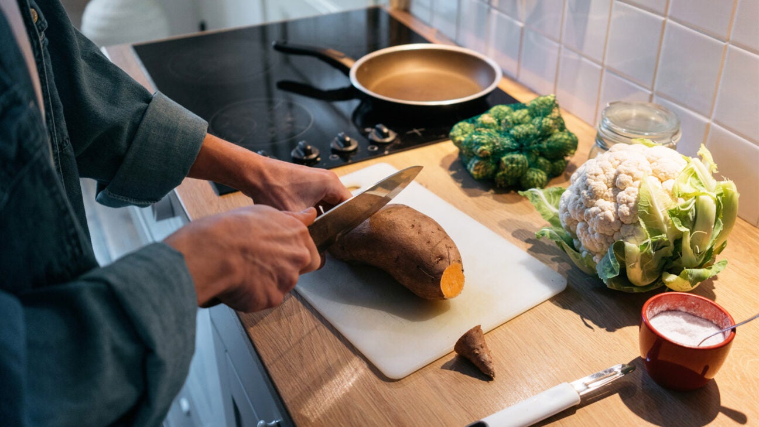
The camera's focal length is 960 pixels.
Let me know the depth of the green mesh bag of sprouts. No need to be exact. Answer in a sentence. The photo places the green mesh bag of sprouts at a depth of 1.3 m.
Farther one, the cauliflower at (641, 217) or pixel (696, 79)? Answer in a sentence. Looking at the cauliflower at (641, 217) and pixel (696, 79), the one further back is pixel (696, 79).
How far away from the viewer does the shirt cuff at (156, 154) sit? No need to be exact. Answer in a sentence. Seen from the camera, the shirt cuff at (156, 154) lies at a depth of 1.1 m.
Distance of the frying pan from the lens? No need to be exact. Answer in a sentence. The estimated depth of the frying pan from the camera is 1.6 m.
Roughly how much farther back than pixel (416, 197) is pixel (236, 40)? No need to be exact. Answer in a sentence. Compared with pixel (416, 197), pixel (236, 40) is farther from the lens by 0.5 m.
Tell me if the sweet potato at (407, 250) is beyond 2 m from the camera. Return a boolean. False
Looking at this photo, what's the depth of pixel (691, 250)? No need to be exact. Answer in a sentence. From the viewpoint of this photo, pixel (691, 250) is 1.1 m away.
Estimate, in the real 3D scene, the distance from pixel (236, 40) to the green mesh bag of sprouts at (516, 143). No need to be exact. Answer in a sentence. Pixel (236, 40) and the green mesh bag of sprouts at (516, 143) sit about 0.7 m from each other.
